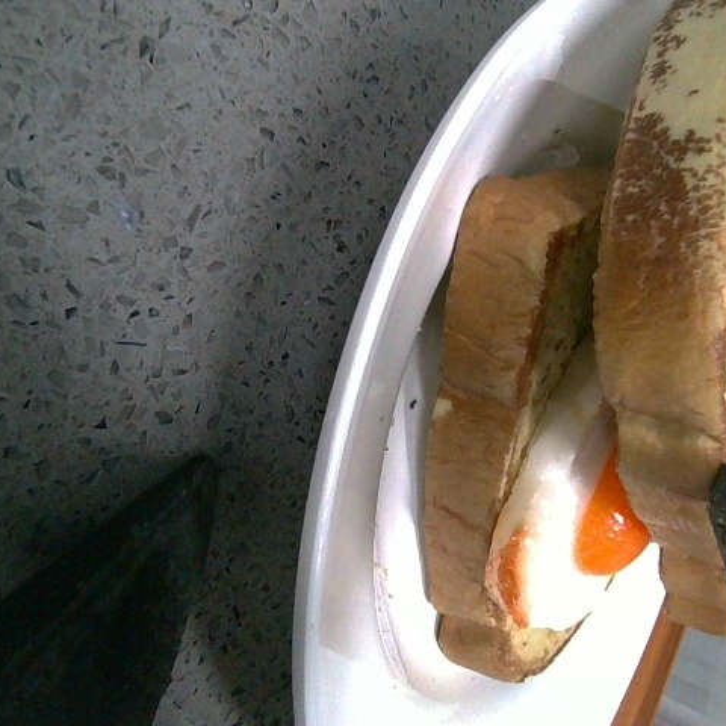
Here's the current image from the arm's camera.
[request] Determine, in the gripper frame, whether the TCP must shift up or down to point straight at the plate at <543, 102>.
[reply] You'd move up.
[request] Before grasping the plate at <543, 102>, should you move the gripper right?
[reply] yes
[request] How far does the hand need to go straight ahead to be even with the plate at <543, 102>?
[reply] 40 mm ahead.
